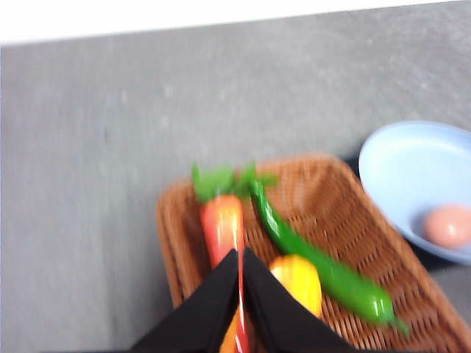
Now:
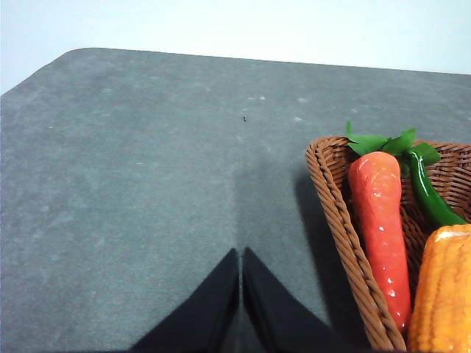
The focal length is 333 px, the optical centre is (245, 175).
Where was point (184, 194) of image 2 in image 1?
[47, 265]
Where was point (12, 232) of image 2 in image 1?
out of view
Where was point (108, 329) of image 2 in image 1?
out of view
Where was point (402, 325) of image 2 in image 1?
out of view
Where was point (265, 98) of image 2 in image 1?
[127, 96]
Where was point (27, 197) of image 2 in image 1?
out of view
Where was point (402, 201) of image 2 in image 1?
[257, 222]
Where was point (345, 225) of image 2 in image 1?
hidden
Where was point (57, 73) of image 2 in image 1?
out of view
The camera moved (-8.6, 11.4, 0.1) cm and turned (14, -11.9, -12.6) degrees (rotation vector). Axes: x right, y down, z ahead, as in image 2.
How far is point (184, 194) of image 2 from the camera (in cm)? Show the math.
Same point in image 1: (47, 265)
Lens distortion: small
With the camera's turn undone = (47, 265) rotated by (-14, 11.9, 12.6) degrees = (97, 306)
Disparity in y = 306 − 194 = 112 px
Pixels from centre = 306 − 175 = 131 px
Depth = (focal length × move down − pixels from centre × move ahead) / disparity = (333 × 11.4 − 131 × 0.1) / 112 = (3796.2 − 13.1) / 112 = 3783.1 / 112 = 33.8 cm
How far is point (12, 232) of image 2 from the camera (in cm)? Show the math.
Same point in image 1: out of view, so can't triangulate
Depth ≈ 27.7 cm
